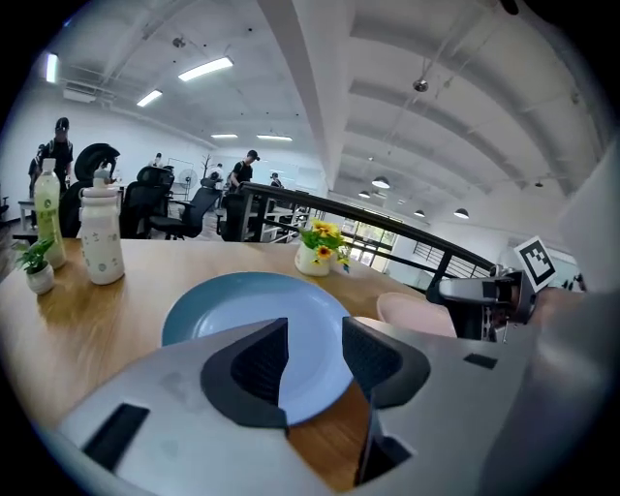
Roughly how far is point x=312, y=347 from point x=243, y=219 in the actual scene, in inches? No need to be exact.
42 inches.
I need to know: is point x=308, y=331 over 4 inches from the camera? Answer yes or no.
Yes.
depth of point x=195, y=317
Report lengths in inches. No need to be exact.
6 inches.
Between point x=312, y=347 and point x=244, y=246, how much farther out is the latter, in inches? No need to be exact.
12 inches.
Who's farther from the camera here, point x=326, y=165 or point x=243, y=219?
Point x=326, y=165.
